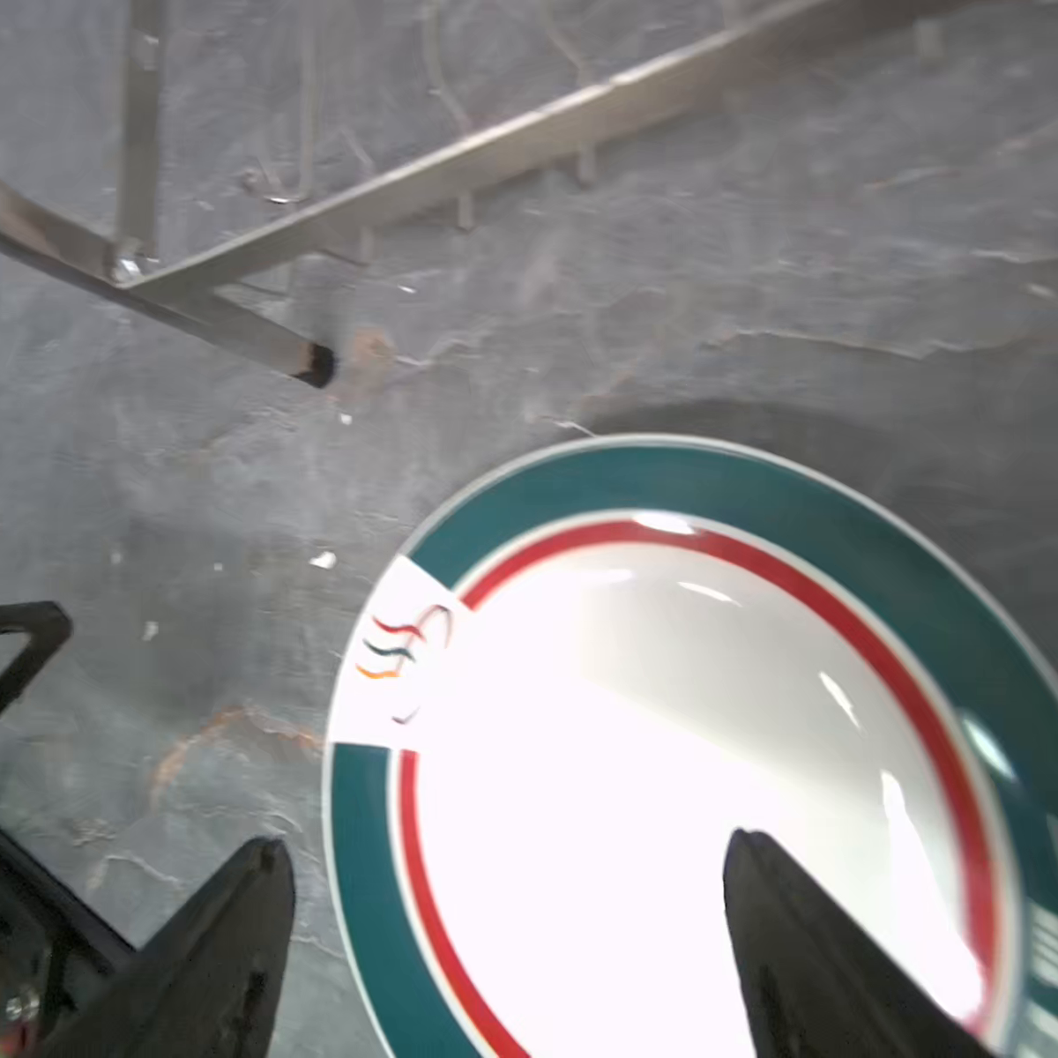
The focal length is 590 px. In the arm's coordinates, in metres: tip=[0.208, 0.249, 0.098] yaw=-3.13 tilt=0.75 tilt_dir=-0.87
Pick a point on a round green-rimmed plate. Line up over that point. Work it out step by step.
Round green-rimmed plate: pixel (668, 648)
Going straight down, the gripper lands at: (655, 736)
Gap right in the picture ≈ 0.004 m
Gap up in the picture ≈ 0.024 m
Picture right, in the arm's axes = (cos(yaw), sin(yaw)) = (cos(-3.13), sin(-3.13)) = (-1.000, -0.012)
Picture up, in the arm's axes = (-sin(yaw), cos(yaw)) = (0.012, -1.000)
Move = gap right * picture right + gap up * picture up = 0.004 * (-1.000, -0.012) + 0.024 * (0.012, -1.000) = (-0.004, -0.024) m
New position = tip + move = (0.208, 0.249) + (-0.004, -0.024) = (0.204, 0.225) m
Distance to move = sqrt((-0.004)^2 + (-0.024)^2) = 0.024 m
Lined up already (within 0.02 m)? 0.024 >= 0.02, so no
